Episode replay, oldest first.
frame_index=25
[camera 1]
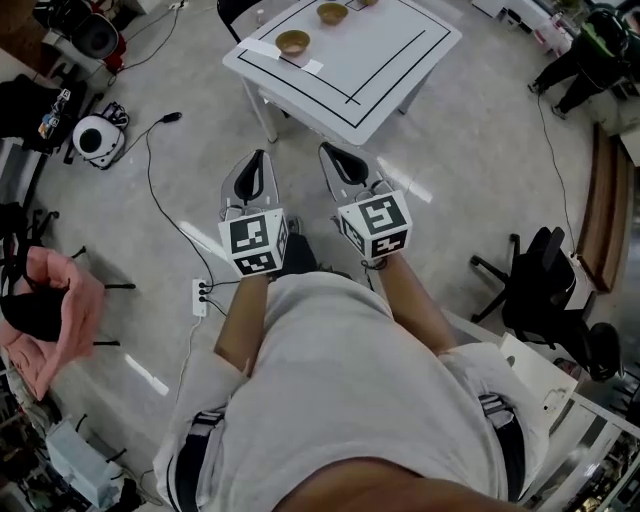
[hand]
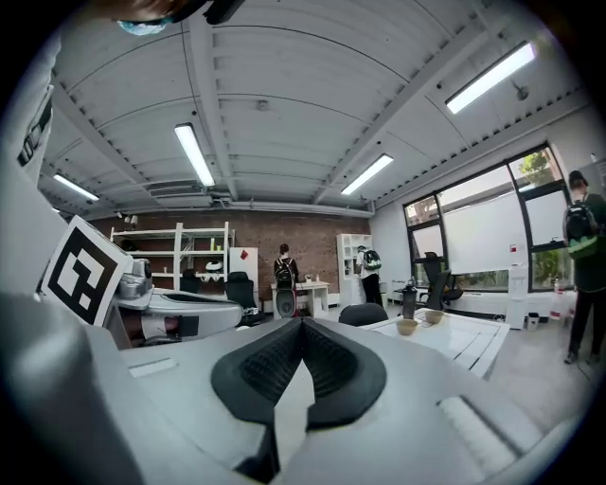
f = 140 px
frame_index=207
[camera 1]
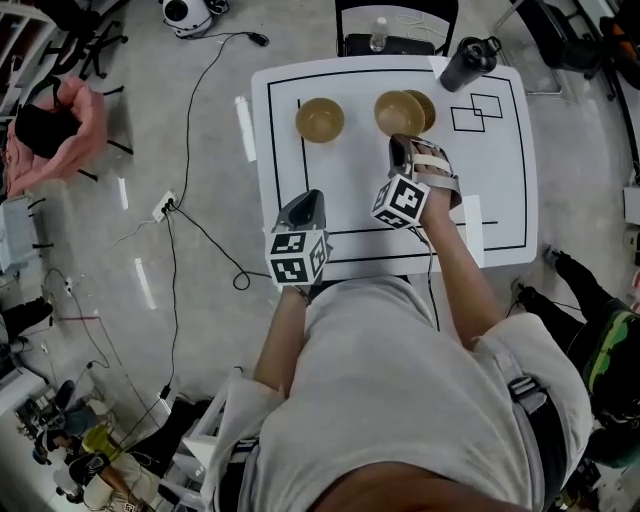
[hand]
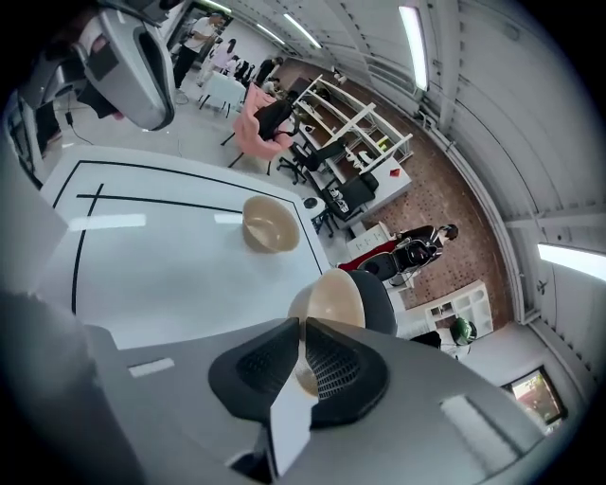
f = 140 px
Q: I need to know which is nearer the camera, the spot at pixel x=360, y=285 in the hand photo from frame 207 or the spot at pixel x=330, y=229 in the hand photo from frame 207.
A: spot at pixel x=360, y=285 in the hand photo from frame 207
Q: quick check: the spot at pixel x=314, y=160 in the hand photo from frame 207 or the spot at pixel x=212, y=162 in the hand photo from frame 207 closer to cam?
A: spot at pixel x=212, y=162 in the hand photo from frame 207
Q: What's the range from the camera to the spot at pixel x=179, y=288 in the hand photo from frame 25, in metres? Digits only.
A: 2.07
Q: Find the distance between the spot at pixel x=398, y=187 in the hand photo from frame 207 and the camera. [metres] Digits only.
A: 1.90
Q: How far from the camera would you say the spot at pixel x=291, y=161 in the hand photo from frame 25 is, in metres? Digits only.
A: 2.24
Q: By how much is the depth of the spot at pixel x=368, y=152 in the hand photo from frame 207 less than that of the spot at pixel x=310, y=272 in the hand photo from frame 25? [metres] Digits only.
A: 1.01
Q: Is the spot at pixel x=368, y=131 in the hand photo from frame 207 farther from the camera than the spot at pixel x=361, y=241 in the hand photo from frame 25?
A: No
